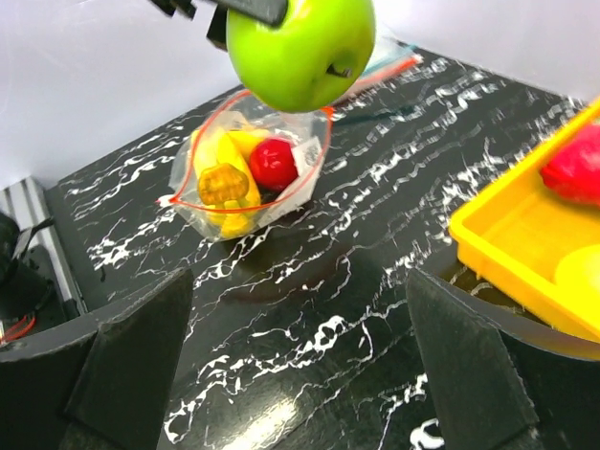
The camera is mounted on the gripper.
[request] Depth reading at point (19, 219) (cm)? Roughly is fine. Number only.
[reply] 61
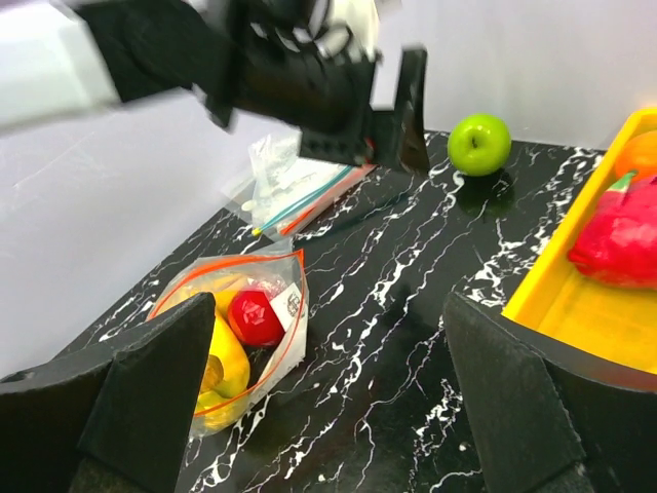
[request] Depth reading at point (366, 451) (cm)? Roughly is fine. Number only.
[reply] 36
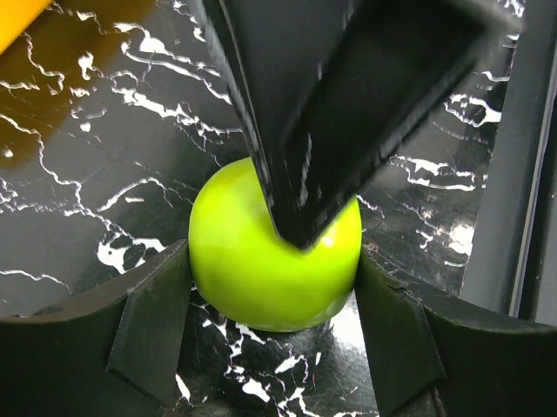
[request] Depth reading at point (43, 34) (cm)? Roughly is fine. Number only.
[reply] 25
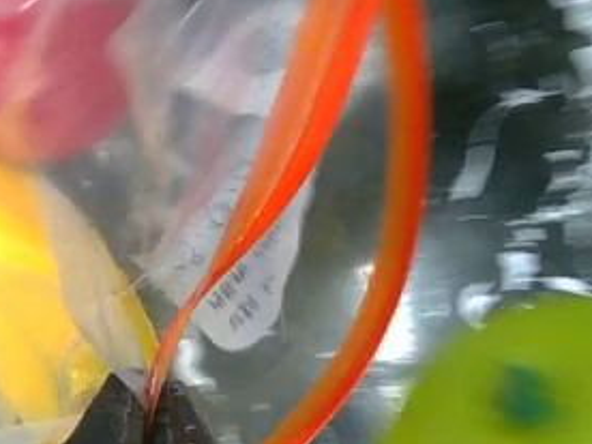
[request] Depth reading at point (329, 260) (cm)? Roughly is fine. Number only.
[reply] 31
